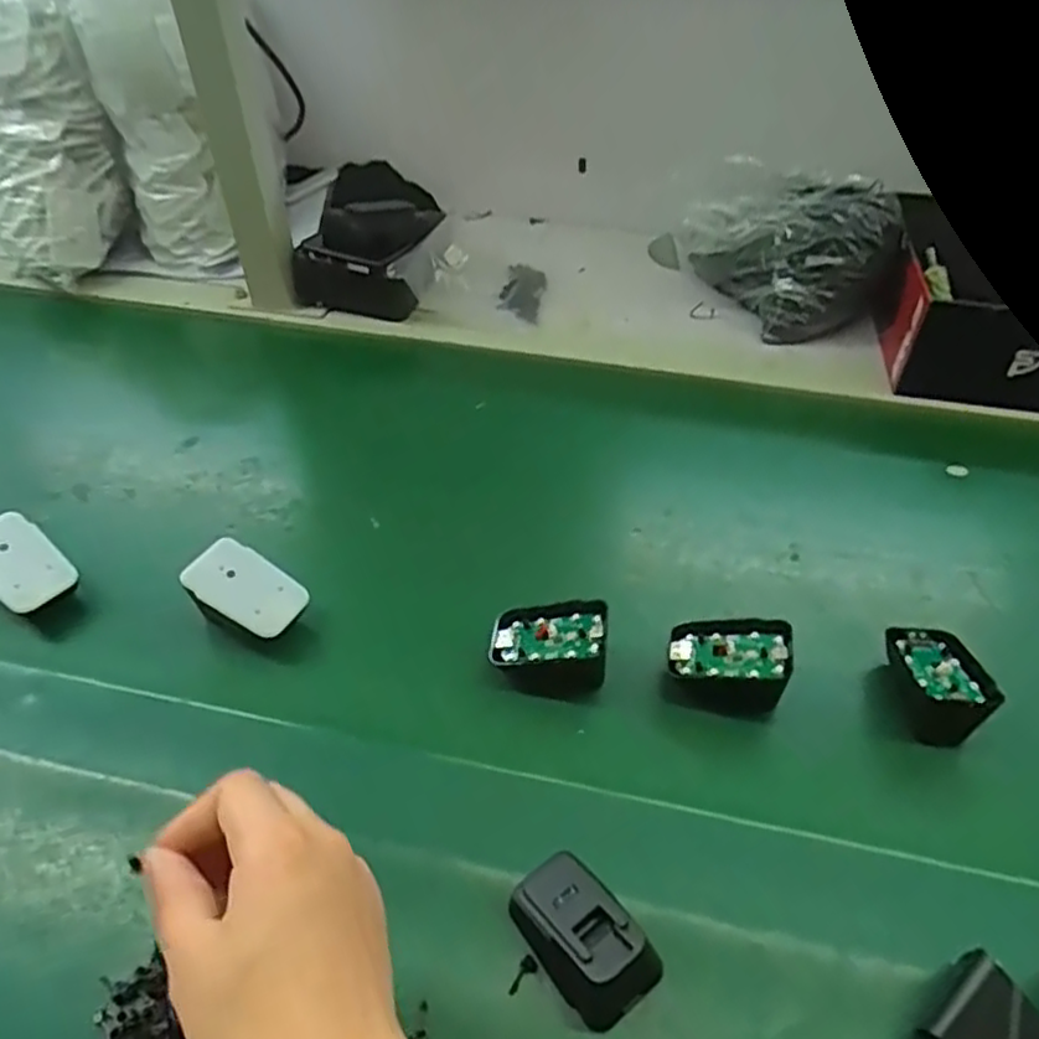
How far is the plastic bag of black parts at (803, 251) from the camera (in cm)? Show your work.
Endpoints: (676, 237), (903, 237)
Real size ≈ 20.4 cm
Size in pixels = 903 − 676 = 227 px
Focal length ≈ 780 px
Depth = focal length × real size ÷ size in pixels = 780 × 20.4 ÷ 227 = 70.1 cm
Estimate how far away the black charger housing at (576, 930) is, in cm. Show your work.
Endpoints: (529, 873), (635, 1001)
Real size ≈ 7.5 cm
Size in pixels = √((635 − 529)² + (1001 − 873)²) = 166 px
Depth = focal length × real size ÷ size in pixels = 780 × 7.5 ÷ 166 = 35.2 cm
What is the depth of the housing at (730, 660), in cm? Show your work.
Endpoints: (667, 666), (793, 666)
Real size ≈ 7.4 cm
Size in pixels = 793 − 667 = 126 px
Depth = focal length × real size ÷ size in pixels = 780 × 7.4 ÷ 126 = 45.8 cm
